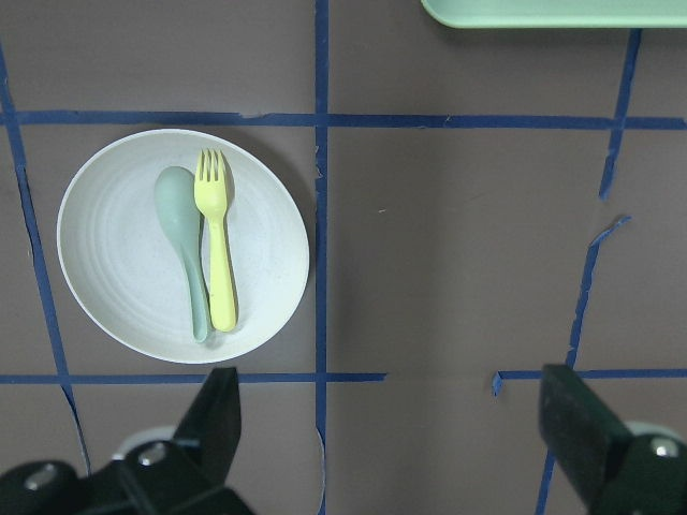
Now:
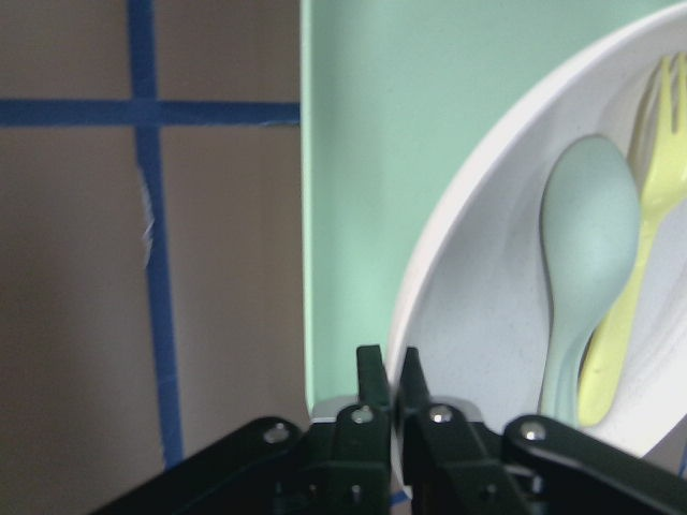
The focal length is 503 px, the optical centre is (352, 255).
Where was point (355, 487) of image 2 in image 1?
on the gripper
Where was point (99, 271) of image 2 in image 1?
out of view
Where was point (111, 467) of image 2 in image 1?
out of view
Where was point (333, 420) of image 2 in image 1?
on the gripper
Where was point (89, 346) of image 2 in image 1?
out of view
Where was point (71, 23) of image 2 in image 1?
out of view
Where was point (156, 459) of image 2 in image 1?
out of view
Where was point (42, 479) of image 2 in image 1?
out of view
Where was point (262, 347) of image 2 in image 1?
out of view
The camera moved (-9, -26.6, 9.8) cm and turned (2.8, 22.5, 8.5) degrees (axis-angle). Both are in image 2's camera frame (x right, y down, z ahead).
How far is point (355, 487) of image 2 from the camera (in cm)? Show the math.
In image 1: it moves with the camera, so can't triangulate
Depth ≈ 8.2 cm
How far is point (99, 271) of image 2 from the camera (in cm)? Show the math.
In image 1: out of view, so can't triangulate
Depth ≈ 20.6 cm
